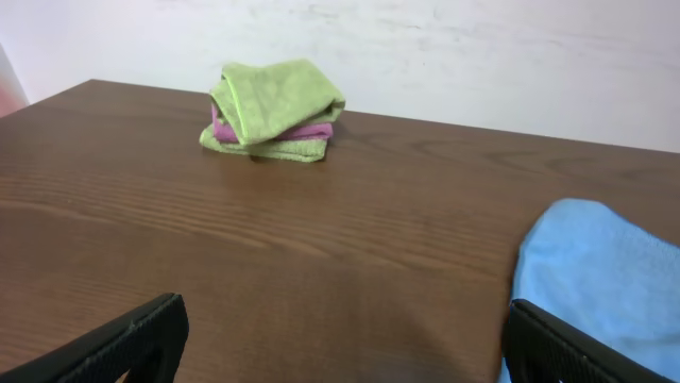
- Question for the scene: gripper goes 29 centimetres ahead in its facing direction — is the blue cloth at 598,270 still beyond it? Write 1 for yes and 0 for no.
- 0
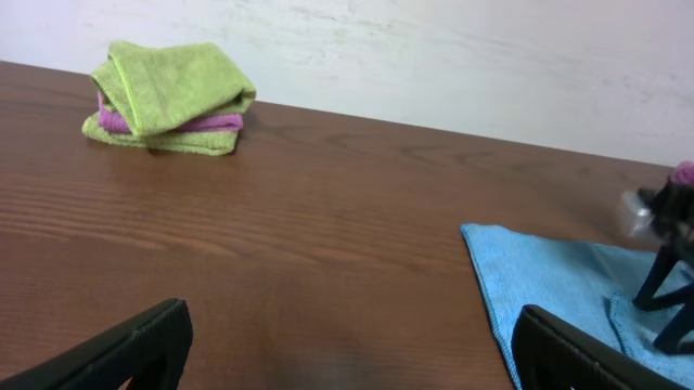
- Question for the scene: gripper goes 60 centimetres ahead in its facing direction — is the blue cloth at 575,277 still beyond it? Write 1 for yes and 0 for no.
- 0
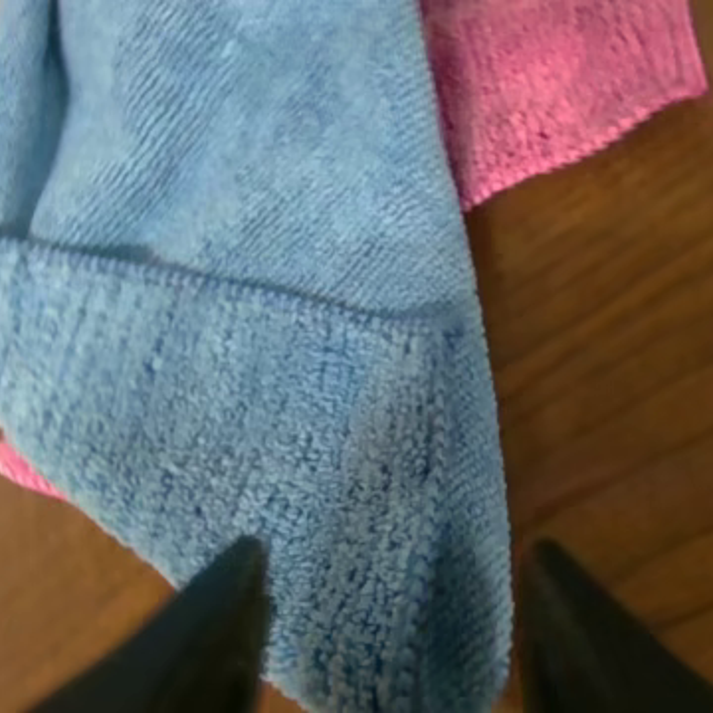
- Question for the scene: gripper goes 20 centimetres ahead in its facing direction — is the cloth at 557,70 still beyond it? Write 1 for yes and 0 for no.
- 0
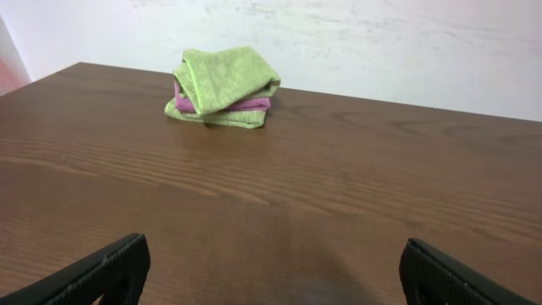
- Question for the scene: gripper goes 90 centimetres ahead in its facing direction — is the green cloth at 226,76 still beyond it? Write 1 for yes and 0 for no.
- 0
